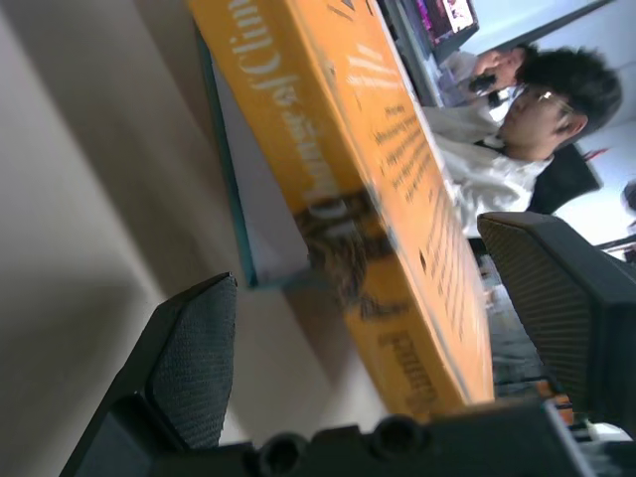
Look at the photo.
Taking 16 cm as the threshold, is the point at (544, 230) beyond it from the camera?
no
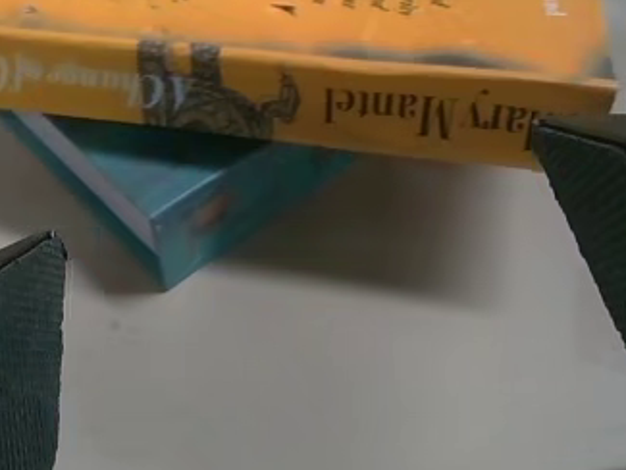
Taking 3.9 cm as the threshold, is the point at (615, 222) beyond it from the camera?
yes
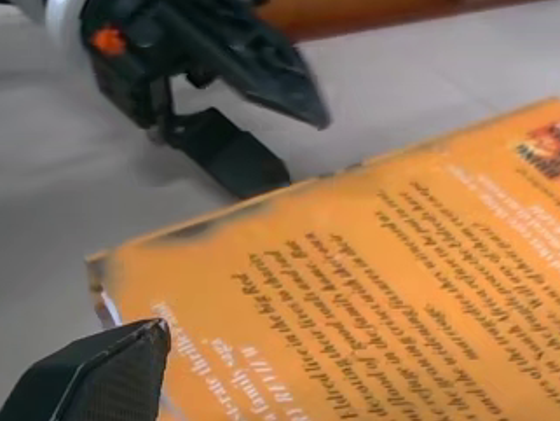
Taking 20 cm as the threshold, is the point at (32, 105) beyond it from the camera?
yes
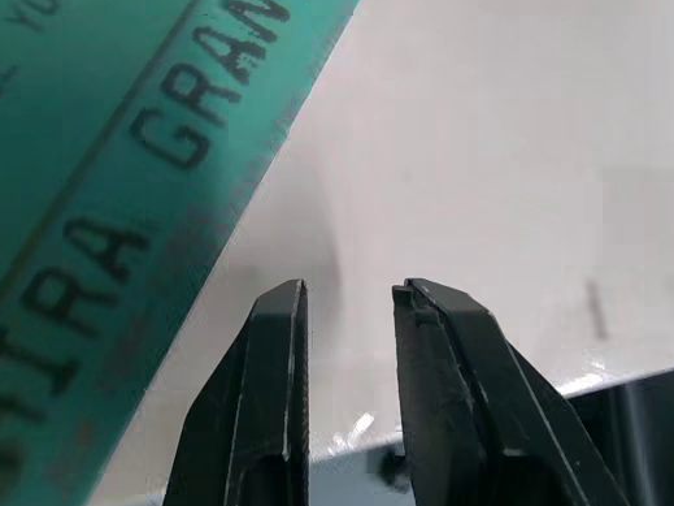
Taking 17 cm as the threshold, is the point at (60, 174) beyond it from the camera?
no
